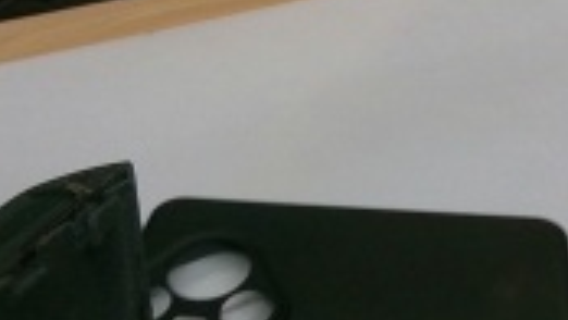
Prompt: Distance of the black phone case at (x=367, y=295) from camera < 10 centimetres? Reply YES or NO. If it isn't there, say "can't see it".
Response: NO.

